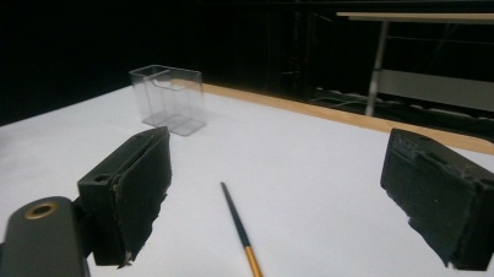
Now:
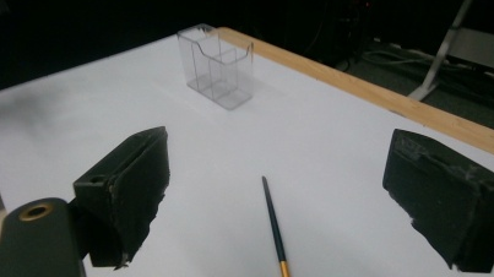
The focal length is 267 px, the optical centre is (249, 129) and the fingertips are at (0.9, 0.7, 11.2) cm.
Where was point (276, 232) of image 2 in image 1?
[240, 227]
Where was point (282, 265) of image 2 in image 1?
[247, 250]
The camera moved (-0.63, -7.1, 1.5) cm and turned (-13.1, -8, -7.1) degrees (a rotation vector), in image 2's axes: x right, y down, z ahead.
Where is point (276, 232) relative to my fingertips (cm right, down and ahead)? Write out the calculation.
Same point in image 1: (240, 227)
Lens distortion: small
Without the rotation = (240, 227) rotated by (13.1, 8, 7.1) degrees = (269, 163)
Disparity in y = 163 - 232 = -69 px
Pixels from centre = 163 - 129 = 34 px
Depth = (focal length * move down - pixels from centre * move ahead) / disparity = (267 * (-7.1) - 34 * 1.5) / (-69) = (-1895.7 - 51) / (-69) = -1946.7 / (-69) = 28.2 cm
Right of the camera = (x - centre x) * depth / focal length = (276 - 249) * 28.2 / 267 = 2.9 cm
Down from the camera = (y - centre y) * depth / focal length = (232 - 129) * 28.2 / 267 = 10.9 cm
From the fingertips = (right, down, depth) - fingertips = (2.9, 10.9, 28.2) - (0.9, 0.7, 11.2) = (2.0, 10.2, 17.0) cm
Between the fingers? no
